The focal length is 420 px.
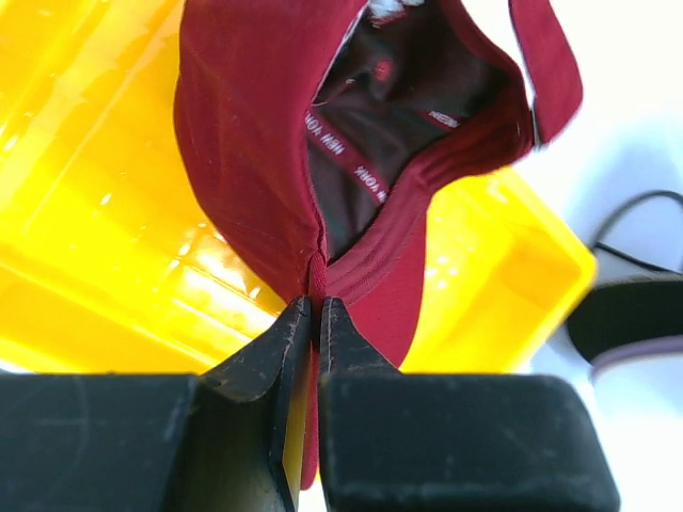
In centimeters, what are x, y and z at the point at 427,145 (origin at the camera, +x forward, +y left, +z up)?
(26.3, -5.9, 7.2)

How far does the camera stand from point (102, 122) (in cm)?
23.7

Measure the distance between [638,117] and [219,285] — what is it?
36.9 cm

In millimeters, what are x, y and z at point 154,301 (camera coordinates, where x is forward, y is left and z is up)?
(279, 120, -28)

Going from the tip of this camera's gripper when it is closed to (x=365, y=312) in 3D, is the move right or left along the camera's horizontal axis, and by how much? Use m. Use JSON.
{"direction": "right", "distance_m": 0.026}

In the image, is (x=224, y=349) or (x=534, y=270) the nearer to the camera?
(x=224, y=349)

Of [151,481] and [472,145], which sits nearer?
[151,481]

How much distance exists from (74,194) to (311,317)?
0.619ft

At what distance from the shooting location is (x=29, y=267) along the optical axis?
25.0 cm

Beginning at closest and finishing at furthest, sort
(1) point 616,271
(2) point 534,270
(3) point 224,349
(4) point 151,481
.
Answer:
(4) point 151,481
(3) point 224,349
(2) point 534,270
(1) point 616,271

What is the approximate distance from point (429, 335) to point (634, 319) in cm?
15.6

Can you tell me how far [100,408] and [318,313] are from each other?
109 mm

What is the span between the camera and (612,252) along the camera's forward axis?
0.39 meters

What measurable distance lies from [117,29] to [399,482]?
0.27 metres

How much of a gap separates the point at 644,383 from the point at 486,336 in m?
0.12

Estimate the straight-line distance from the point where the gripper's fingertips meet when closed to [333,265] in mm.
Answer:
113

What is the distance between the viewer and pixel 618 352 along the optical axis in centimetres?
32.2

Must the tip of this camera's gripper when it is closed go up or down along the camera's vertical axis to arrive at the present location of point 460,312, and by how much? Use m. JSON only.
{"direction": "down", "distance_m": 0.028}

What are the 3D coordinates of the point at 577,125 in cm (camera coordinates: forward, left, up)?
(33.4, -19.7, 10.9)

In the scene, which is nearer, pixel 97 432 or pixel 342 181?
pixel 97 432

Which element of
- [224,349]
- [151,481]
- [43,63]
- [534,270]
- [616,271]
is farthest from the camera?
[616,271]

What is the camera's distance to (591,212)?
0.37 meters

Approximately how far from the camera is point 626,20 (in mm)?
316

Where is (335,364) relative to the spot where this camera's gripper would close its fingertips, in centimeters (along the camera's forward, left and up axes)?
(-6.4, -0.6, -0.4)

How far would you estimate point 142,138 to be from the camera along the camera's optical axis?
245mm

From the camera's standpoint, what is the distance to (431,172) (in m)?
0.27

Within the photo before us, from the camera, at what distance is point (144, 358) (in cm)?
27.0
